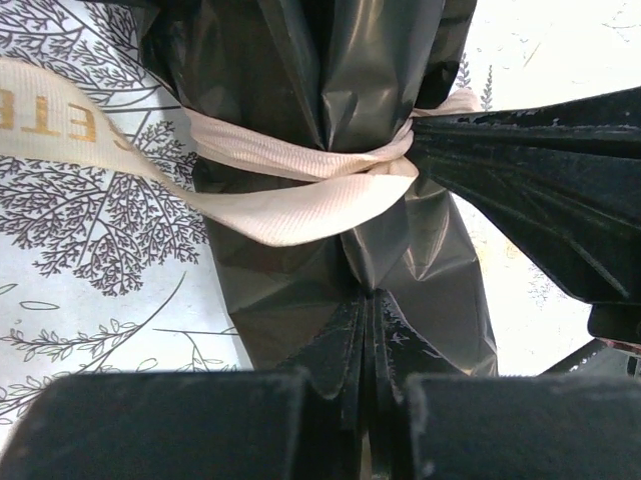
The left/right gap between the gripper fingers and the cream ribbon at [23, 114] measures 3.6 inches left.
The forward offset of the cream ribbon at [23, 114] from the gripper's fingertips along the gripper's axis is 0.7 inches.
